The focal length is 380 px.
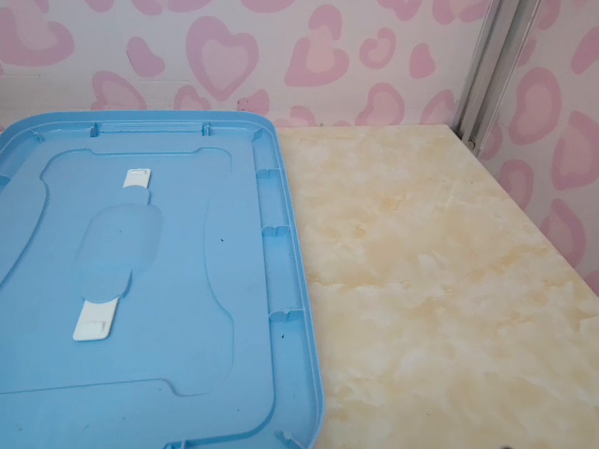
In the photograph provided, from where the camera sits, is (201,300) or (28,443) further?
(201,300)

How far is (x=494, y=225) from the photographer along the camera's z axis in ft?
1.022

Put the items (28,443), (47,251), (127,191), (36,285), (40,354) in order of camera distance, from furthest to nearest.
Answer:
(127,191)
(47,251)
(36,285)
(40,354)
(28,443)

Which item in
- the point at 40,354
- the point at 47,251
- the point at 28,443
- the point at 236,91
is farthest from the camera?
the point at 236,91

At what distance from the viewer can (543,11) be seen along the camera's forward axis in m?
0.390

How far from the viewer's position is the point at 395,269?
10.49 inches

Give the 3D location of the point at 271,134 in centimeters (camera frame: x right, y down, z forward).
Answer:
(-2.7, -8.0, 37.1)

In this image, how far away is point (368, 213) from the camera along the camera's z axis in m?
0.314

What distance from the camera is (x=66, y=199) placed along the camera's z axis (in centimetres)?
29.4

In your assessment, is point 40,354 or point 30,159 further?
point 30,159

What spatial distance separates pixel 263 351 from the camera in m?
0.202

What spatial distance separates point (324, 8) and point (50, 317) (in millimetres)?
354

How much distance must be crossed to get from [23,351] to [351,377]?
0.178 meters

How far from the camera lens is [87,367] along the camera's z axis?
0.192m

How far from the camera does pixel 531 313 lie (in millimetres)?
243

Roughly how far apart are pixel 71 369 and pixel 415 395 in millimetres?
182

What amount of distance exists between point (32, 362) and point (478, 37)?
49.0cm

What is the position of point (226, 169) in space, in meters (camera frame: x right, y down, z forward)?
(-0.065, -0.045, 0.339)

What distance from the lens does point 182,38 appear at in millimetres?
393

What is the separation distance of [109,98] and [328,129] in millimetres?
236

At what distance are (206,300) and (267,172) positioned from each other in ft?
0.454

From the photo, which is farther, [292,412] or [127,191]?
[127,191]

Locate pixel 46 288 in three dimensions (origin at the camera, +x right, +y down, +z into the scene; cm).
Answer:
(-15.5, 3.7, 22.9)
